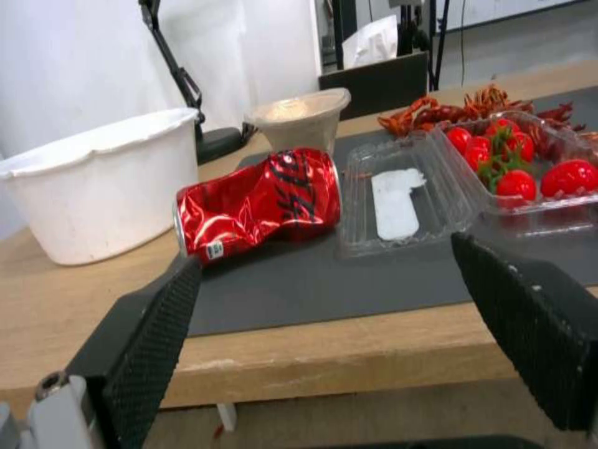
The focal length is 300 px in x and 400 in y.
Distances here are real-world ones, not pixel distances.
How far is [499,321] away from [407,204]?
0.20 m

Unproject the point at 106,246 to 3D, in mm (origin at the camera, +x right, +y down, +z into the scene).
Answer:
(-206, 16, 327)

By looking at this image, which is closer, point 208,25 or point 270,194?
point 270,194

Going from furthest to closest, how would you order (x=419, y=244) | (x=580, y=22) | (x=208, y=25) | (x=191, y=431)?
(x=580, y=22) → (x=191, y=431) → (x=208, y=25) → (x=419, y=244)

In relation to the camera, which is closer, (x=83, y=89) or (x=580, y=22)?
(x=83, y=89)

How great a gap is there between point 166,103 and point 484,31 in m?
2.62

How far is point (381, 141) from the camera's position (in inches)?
18.83

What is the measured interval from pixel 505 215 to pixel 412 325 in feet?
0.30

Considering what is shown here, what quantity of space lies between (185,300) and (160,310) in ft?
0.06

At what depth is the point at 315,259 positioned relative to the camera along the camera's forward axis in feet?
0.82

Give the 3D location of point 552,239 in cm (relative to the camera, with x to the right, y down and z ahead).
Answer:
(17.4, 0.6, 20.7)

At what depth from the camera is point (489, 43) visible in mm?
2444

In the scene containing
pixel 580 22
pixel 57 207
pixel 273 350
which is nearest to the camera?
pixel 273 350

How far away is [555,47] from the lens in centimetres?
243.8

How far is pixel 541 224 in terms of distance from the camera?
0.674 feet

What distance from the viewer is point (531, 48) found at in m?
2.45

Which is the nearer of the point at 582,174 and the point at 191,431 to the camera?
the point at 582,174

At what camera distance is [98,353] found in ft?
0.24

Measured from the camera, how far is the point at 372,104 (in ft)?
2.16

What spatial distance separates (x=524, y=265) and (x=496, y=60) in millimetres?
3045

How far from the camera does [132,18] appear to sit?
0.73m

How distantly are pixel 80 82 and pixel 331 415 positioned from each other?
1.05 metres

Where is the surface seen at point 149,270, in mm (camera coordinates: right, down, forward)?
(-146, 33, 300)
